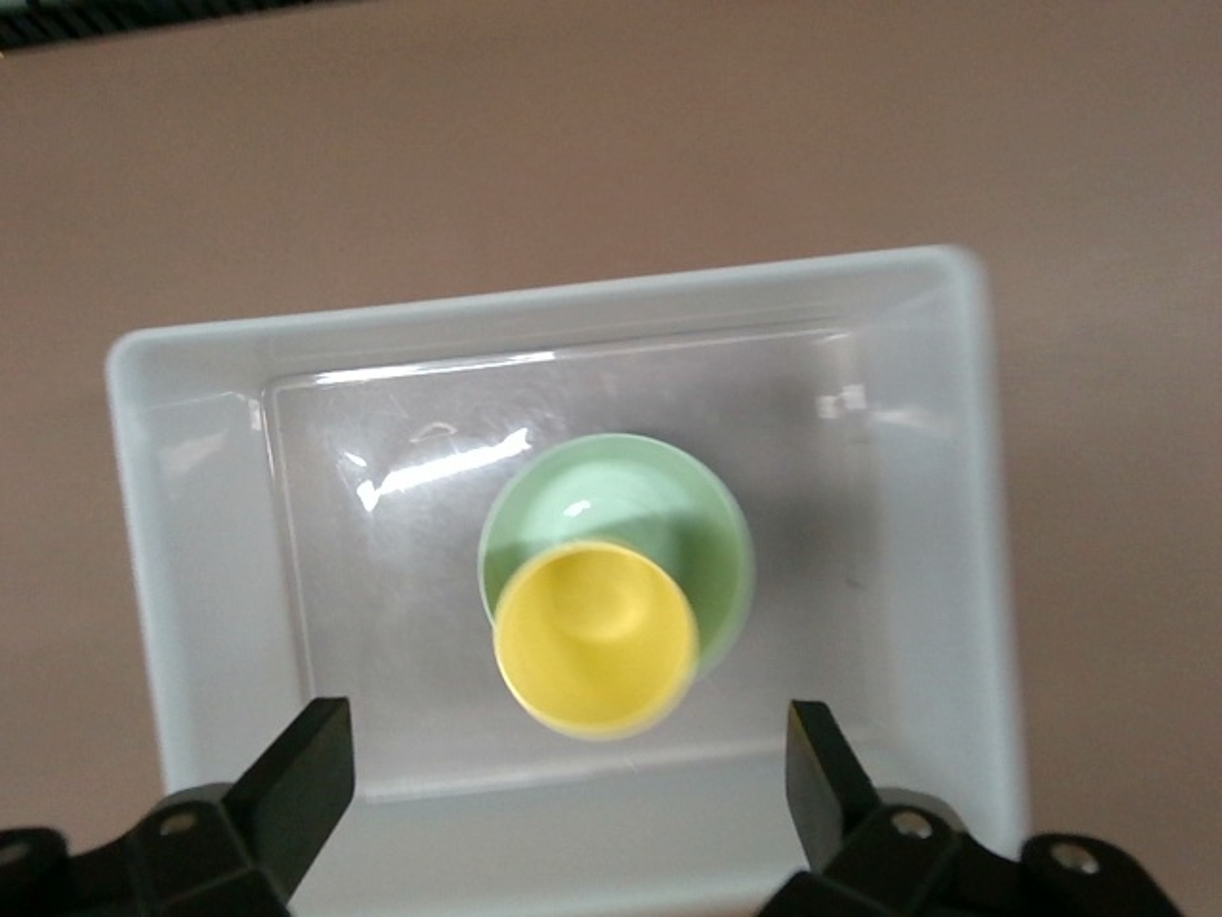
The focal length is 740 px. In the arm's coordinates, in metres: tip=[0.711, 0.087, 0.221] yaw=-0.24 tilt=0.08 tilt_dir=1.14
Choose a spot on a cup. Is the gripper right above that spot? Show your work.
Cup: at (592, 637)
Spot straight below the gripper: (590, 599)
Offset right in the picture ~ 0.001 m
Offset up in the picture ~ -0.018 m
Picture right, in the arm's axes = (cos(yaw), sin(yaw)) = (cos(-0.24), sin(-0.24)) = (0.971, -0.238)
Picture up, in the arm's axes = (-sin(yaw), cos(yaw)) = (0.238, 0.971)
Move = offset right * picture right + offset up * picture up = 0.001 * (0.971, -0.238) + (-0.018) * (0.238, 0.971) = (-0.003, -0.018) m
Goal = tip + move = (0.711, 0.087) + (-0.003, -0.018) = (0.708, 0.069) m
Length of the move = sqrt((-0.003)**2 + (-0.018)**2) = 0.018 m
Lined up (within 0.02 m)? 0.018 < 0.02, so yes
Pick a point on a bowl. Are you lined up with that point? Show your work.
Bowl: at (613, 501)
Spot straight below the gripper: (590, 599)
Offset right in the picture ~ 0.012 m
Offset up in the picture ~ 0.043 m
Picture right, in the arm's axes = (cos(yaw), sin(yaw)) = (cos(-0.24), sin(-0.24)) = (0.971, -0.238)
Picture up, in the arm's axes = (-sin(yaw), cos(yaw)) = (0.238, 0.971)
Move = offset right * picture right + offset up * picture up = 0.012 * (0.971, -0.238) + 0.043 * (0.238, 0.971) = (0.022, 0.039) m
Goal = tip + move = (0.711, 0.087) + (0.022, 0.039) = (0.733, 0.126) m
Length of the move = sqrt(0.022**2 + 0.039**2) = 0.045 m
Lined up (within 0.02 m)? 0.045 >= 0.02, so no
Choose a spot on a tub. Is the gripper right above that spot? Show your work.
Tub: at (191, 574)
Spot straight below the gripper: (590, 599)
Offset right in the picture ~ -0.165 m
Offset up in the picture ~ 0.018 m
Picture right, in the arm's axes = (cos(yaw), sin(yaw)) = (cos(-0.24), sin(-0.24)) = (0.971, -0.238)
Picture up, in the arm's axes = (-sin(yaw), cos(yaw)) = (0.238, 0.971)
Move = offset right * picture right + offset up * picture up = -0.165 * (0.971, -0.238) + 0.018 * (0.238, 0.971) = (-0.156, 0.057) m
Goal = tip + move = (0.711, 0.087) + (-0.156, 0.057) = (0.555, 0.144) m
Length of the move = sqrt((-0.156)**2 + 0.057**2) = 0.166 m
Lined up (within 0.02 m)? 0.166 >= 0.02, so no
